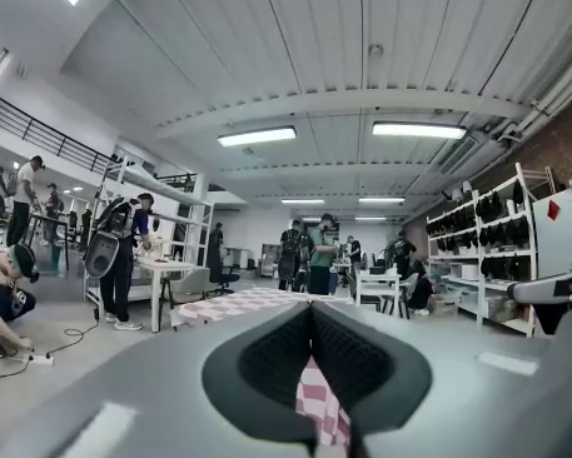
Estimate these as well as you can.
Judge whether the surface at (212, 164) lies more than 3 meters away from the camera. yes
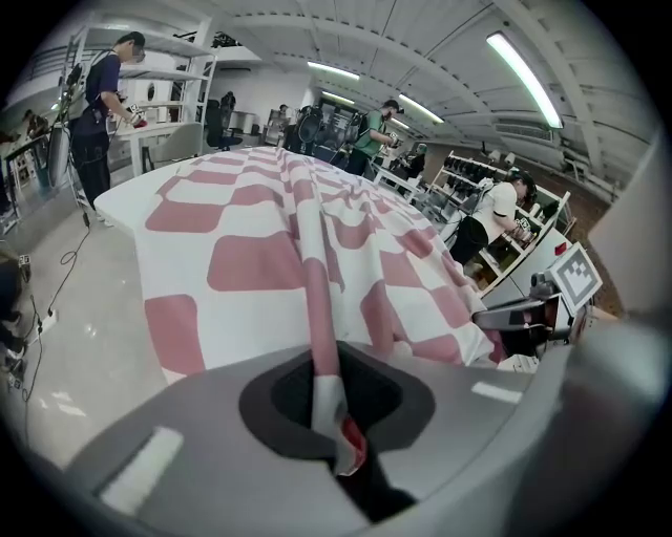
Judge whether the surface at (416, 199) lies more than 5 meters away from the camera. no
